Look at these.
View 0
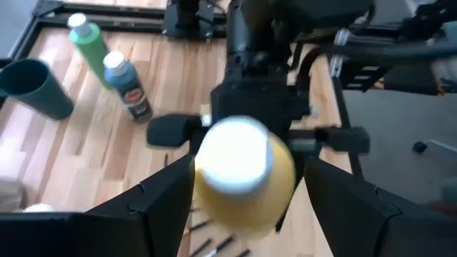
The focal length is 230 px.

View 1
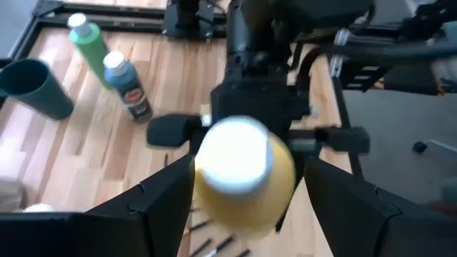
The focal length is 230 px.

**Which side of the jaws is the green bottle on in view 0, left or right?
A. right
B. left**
B

